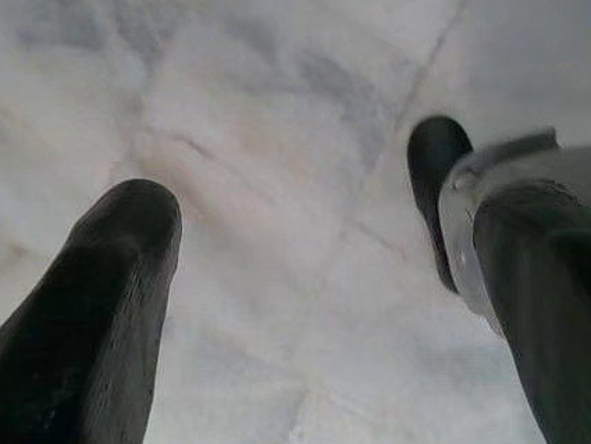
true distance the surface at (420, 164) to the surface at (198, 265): 27 cm
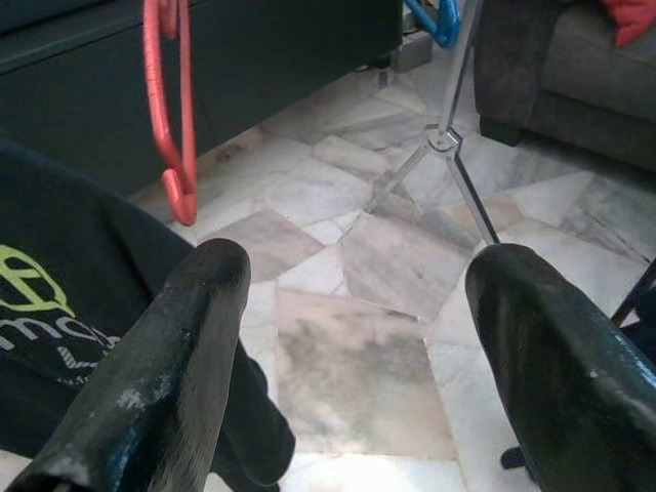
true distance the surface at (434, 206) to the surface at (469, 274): 99 cm
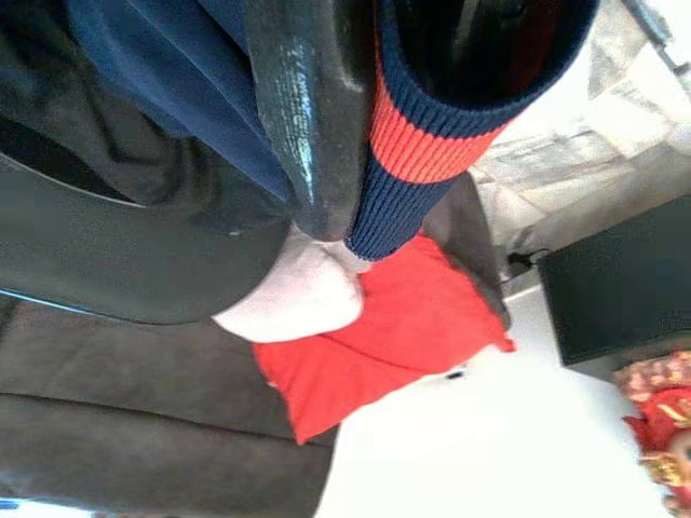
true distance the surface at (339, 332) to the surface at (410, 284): 19 cm
